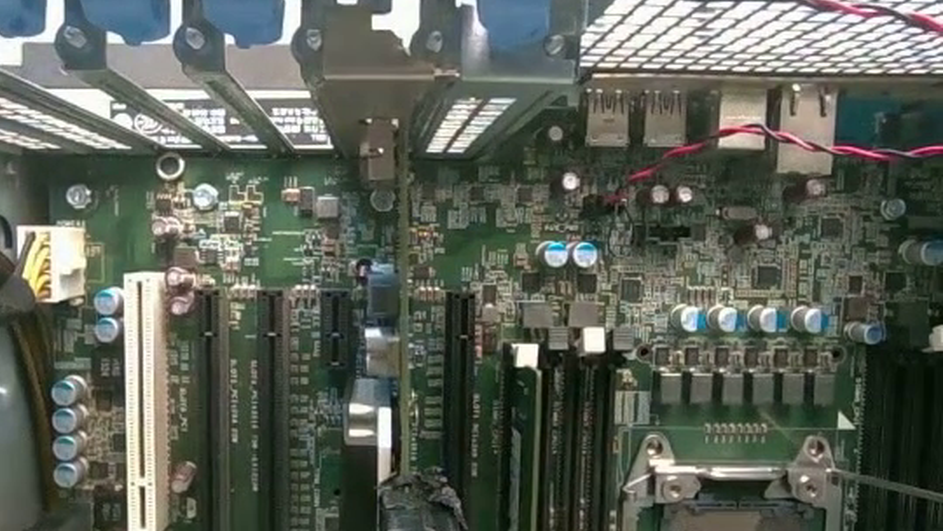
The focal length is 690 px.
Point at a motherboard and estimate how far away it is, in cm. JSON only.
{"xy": [626, 372], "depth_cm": 23.1}
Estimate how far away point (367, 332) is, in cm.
17.2
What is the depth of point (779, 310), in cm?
23.0
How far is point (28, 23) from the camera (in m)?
0.110
